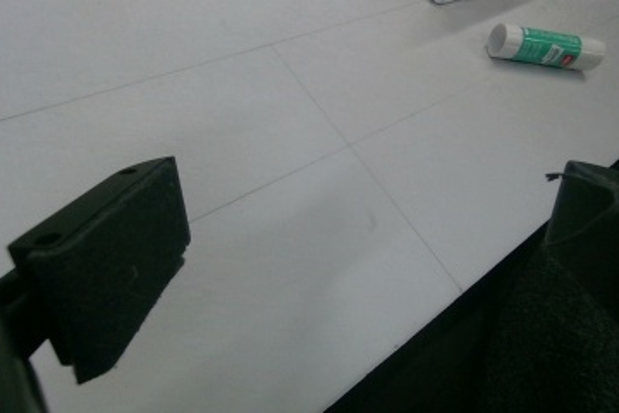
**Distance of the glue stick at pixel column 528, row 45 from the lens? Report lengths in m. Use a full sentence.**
Along the camera's viewing axis, the glue stick at pixel column 528, row 45 is 0.290 meters out.

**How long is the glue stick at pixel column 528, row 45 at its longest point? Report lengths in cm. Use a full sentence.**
The longest side of the glue stick at pixel column 528, row 45 is approximately 9.8 centimeters.

